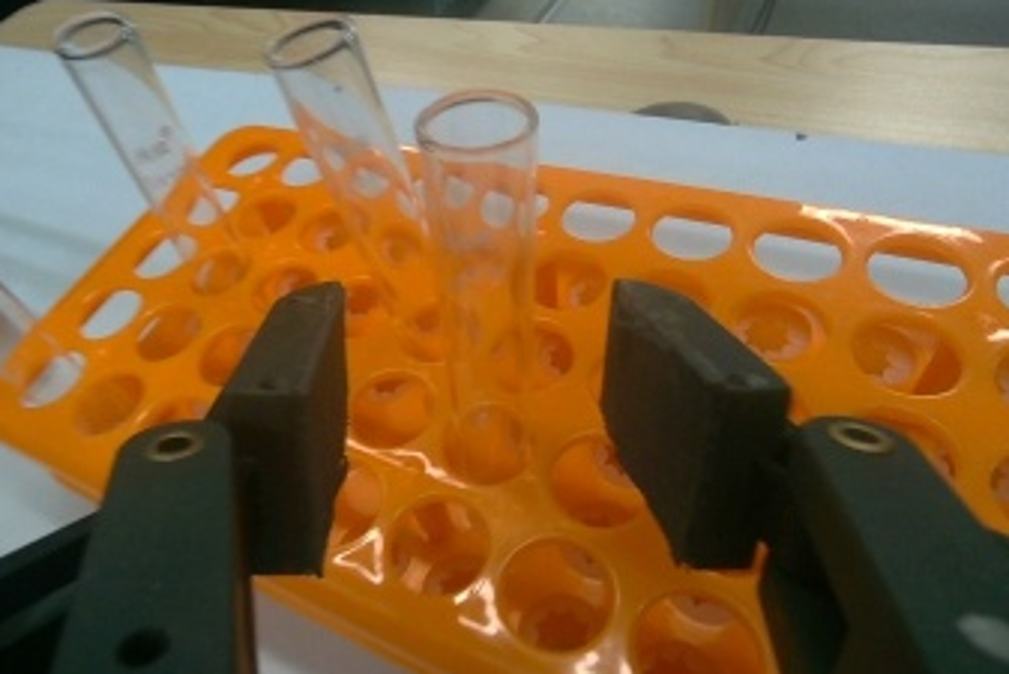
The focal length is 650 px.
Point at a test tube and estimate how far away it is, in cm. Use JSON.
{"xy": [312, 58], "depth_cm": 9.9}
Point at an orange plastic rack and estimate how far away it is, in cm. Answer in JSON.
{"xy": [504, 579], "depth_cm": 11.2}
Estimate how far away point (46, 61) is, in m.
0.410
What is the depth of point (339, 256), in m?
0.170
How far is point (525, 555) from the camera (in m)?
0.114
